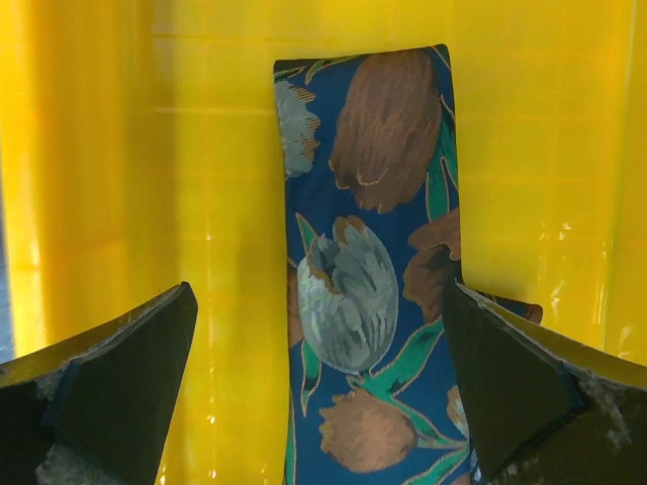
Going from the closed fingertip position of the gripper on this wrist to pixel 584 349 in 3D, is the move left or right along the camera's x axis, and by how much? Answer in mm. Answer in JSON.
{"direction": "right", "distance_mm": 57}

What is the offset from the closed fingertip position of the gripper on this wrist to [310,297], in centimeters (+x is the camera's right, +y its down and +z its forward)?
(-0.3, 0.5, 2.7)

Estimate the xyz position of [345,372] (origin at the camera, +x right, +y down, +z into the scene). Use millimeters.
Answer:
(9, 53, 179)

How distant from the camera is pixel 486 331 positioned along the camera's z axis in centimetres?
11.1

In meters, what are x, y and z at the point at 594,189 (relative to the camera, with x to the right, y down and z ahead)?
(0.123, -0.024, 0.197)

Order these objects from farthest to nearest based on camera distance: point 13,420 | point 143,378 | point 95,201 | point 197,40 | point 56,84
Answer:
point 197,40
point 95,201
point 56,84
point 143,378
point 13,420

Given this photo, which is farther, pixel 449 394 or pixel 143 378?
pixel 449 394

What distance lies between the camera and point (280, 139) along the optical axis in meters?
0.169

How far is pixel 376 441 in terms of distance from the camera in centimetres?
18.2

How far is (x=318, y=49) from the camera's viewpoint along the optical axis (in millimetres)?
177

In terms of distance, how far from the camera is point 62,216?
131mm

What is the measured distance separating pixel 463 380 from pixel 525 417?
40 mm

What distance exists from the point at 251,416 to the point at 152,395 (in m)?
0.098

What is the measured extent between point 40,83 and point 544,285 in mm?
208

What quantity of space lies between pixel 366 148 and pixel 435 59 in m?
0.044

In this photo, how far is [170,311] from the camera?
12.4cm

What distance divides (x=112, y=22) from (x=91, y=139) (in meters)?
0.046

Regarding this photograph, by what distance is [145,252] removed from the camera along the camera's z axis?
6.95 inches

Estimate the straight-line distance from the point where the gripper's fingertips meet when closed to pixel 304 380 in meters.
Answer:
0.052

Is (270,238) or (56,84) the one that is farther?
(270,238)

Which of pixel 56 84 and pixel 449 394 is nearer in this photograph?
pixel 56 84

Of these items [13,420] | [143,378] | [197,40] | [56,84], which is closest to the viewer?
[13,420]

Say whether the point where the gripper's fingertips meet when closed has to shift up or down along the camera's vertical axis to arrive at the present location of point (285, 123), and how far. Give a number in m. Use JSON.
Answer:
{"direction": "up", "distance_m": 0.063}

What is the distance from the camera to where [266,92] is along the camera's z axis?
0.584 feet

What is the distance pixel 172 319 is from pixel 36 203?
0.167ft

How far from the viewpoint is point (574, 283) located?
0.202 m

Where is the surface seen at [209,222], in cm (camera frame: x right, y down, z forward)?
(-4.8, -0.8, 18.5)
